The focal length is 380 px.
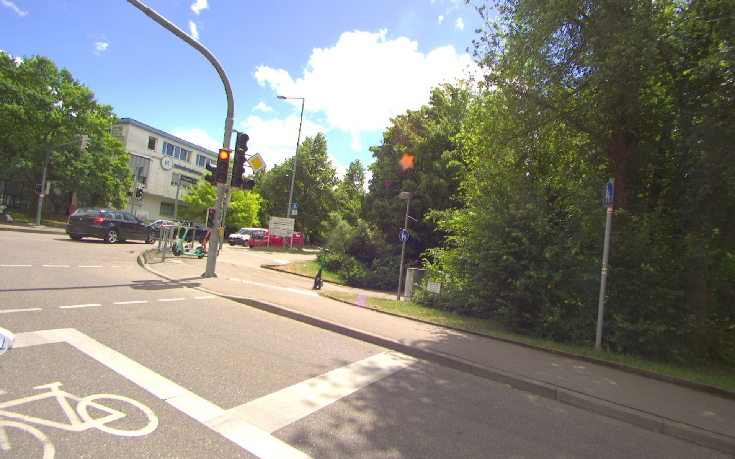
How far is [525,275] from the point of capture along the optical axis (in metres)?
7.81

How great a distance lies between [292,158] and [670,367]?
25.0 m

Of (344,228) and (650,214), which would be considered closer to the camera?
(650,214)

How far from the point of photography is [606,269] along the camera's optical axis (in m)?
6.38

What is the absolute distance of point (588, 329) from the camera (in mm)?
7444

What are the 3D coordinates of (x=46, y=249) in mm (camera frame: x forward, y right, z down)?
(11578, -9891, 289)

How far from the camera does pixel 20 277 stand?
6.97 metres

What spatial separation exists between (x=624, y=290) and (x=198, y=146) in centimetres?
4731

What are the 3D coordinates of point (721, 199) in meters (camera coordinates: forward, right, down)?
(7.77, 7.24, -0.79)

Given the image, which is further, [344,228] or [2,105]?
[2,105]

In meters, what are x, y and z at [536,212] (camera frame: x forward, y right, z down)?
(8.05, 3.58, -0.56)

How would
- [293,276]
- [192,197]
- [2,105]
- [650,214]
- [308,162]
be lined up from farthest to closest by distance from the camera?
[192,197]
[2,105]
[308,162]
[293,276]
[650,214]

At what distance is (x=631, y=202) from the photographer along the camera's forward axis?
913 cm

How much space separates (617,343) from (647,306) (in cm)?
85

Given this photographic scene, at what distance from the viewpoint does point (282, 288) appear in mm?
10041

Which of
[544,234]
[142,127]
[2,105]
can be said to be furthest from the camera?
[142,127]

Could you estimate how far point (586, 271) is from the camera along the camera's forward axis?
7.75 m

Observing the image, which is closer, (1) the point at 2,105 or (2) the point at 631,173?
(2) the point at 631,173

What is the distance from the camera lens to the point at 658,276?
22.3ft

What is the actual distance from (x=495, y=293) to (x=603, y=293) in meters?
2.06

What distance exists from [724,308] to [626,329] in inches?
206

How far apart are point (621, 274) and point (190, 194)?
4656 centimetres

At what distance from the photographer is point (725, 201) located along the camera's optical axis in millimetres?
7674
